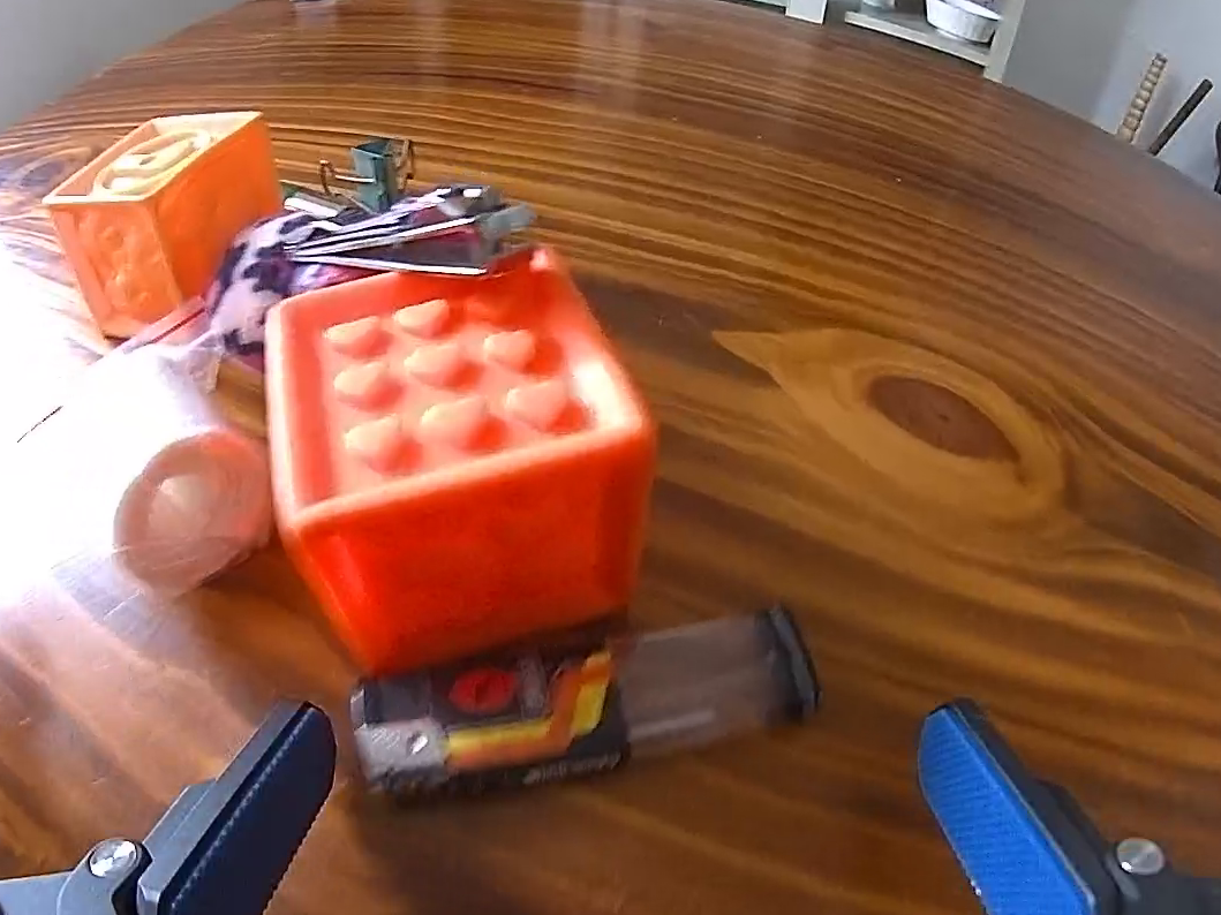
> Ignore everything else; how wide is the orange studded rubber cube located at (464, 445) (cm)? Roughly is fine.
approx. 5 centimetres
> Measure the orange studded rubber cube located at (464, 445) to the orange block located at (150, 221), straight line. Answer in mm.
approx. 130 millimetres
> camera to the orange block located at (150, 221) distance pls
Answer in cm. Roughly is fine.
approx. 15 centimetres
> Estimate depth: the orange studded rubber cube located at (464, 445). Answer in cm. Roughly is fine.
approx. 10 centimetres
